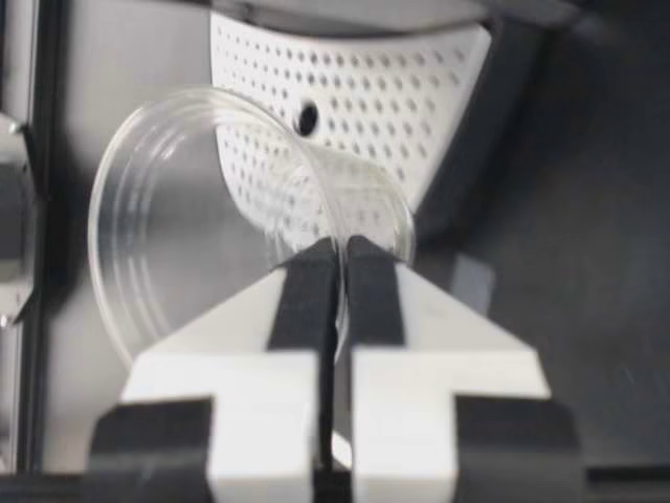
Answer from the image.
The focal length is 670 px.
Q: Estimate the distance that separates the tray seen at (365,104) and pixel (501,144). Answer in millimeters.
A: 57 millimeters
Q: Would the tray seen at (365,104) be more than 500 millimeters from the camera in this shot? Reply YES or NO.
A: NO
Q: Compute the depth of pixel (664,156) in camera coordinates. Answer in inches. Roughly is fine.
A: 8 inches
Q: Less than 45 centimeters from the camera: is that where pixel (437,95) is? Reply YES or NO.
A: YES
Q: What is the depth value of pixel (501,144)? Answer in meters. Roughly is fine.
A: 0.26 meters
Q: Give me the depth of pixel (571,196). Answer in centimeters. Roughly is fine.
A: 24 centimeters
